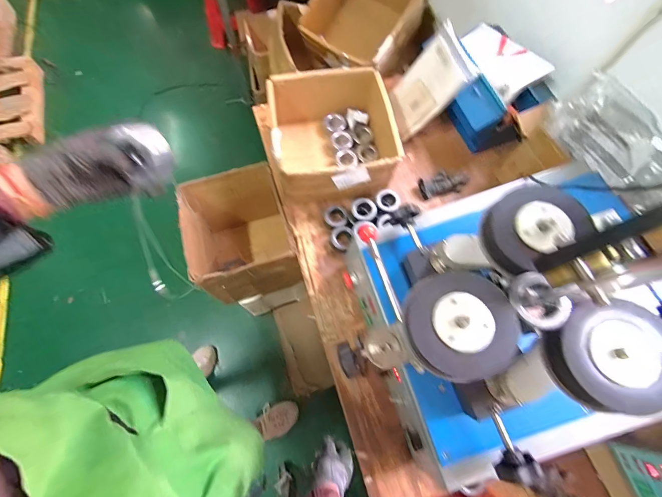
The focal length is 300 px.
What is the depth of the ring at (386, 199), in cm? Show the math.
Endpoints: (375, 200), (400, 200)
Physical span ≈ 7.2 cm
Apparent span = 400 - 375 = 25 px
Distance from the camera = focal length * physical span / apparent span = 300 * 7.2 / 25 = 86.4 cm
